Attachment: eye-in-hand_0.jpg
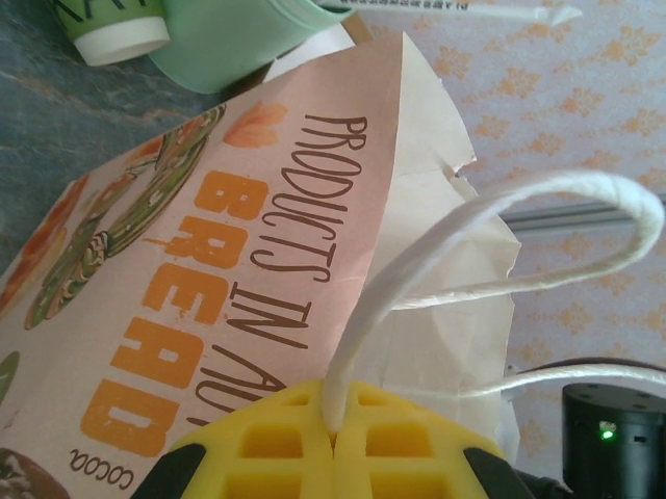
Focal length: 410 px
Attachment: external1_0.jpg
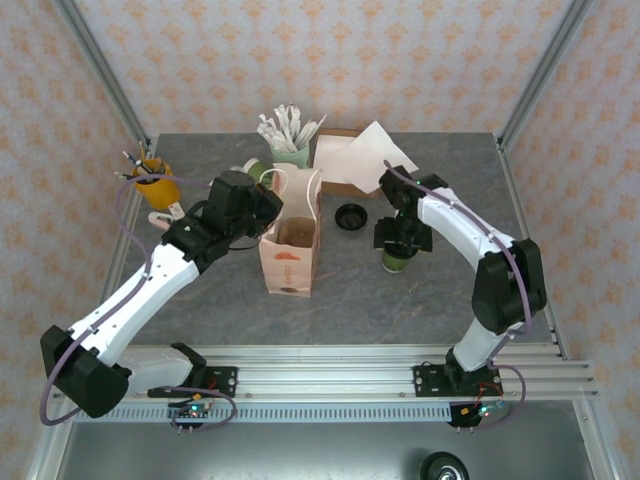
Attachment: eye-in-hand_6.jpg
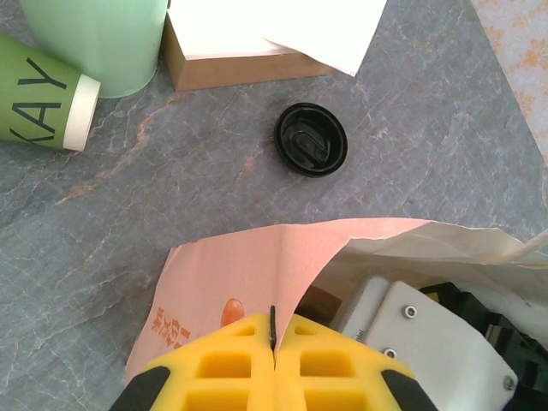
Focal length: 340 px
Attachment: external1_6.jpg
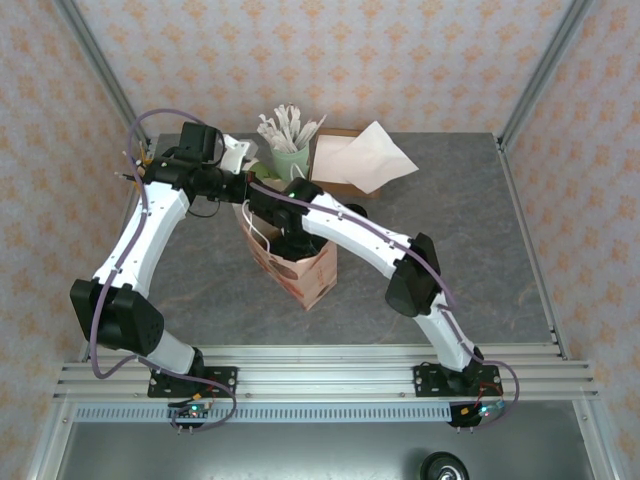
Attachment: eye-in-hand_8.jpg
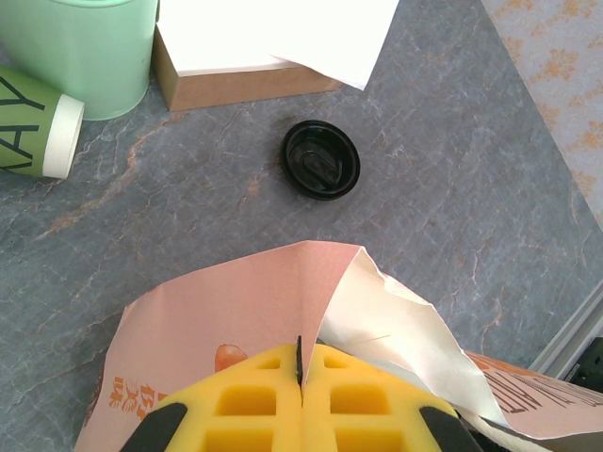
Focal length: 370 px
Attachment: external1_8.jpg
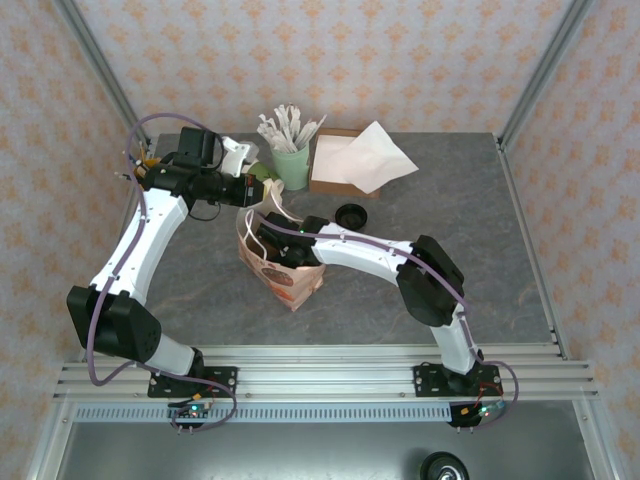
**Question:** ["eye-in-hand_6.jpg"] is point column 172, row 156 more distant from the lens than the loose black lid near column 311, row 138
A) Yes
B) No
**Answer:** B

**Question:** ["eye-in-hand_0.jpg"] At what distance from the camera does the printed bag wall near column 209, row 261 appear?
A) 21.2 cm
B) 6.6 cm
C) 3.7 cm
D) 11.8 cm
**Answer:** D

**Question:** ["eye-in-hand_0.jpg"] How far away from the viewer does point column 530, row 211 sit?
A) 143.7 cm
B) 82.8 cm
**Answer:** B

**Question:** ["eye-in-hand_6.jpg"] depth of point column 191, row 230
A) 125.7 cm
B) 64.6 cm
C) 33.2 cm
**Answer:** C

